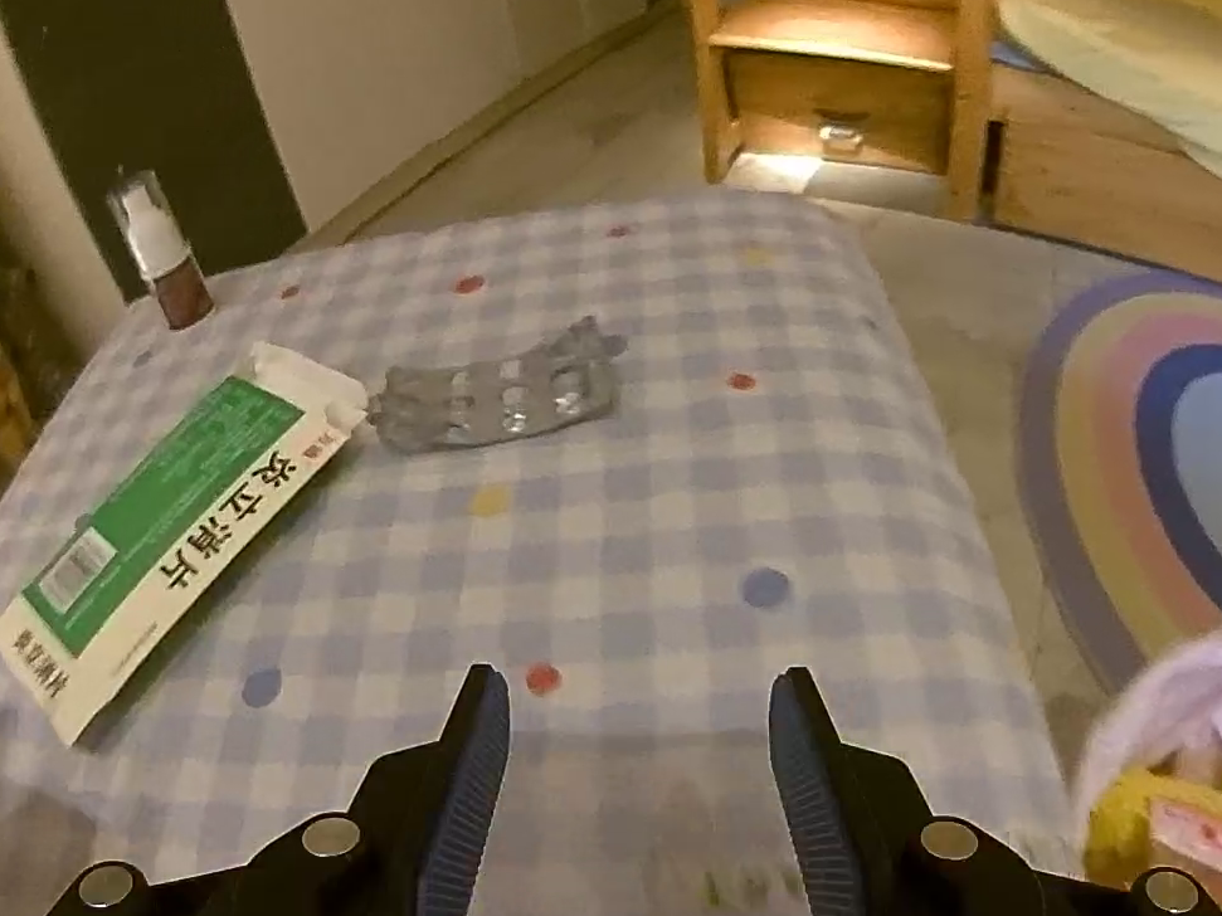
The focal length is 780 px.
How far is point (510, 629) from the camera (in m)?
0.233
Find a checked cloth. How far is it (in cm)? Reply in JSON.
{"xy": [690, 501], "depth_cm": 25.9}
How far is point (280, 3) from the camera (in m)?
1.020
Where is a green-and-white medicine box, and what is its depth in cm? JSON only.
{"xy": [186, 526], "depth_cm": 25.2}
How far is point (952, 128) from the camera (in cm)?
107.1
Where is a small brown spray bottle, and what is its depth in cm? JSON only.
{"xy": [161, 262], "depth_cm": 36.1}
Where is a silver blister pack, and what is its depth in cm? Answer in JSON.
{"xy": [501, 407], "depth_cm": 30.2}
